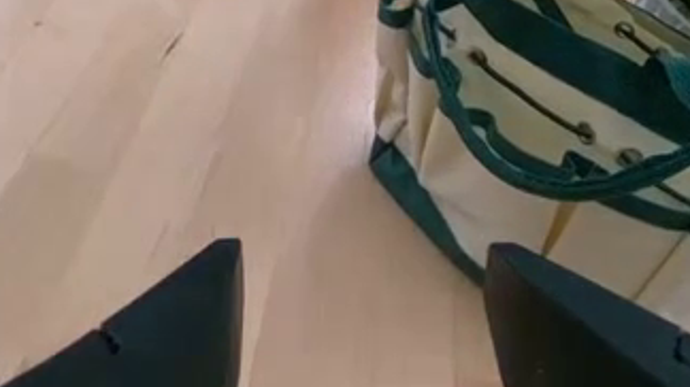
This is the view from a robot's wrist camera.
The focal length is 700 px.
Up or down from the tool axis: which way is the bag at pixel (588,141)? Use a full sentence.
For pointing at the bag at pixel (588,141), the required vertical shift in the gripper's own frame is down.
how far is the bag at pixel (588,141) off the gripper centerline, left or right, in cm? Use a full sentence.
Taken left-right from the claw, the bag is located 10.0 centimetres to the right.
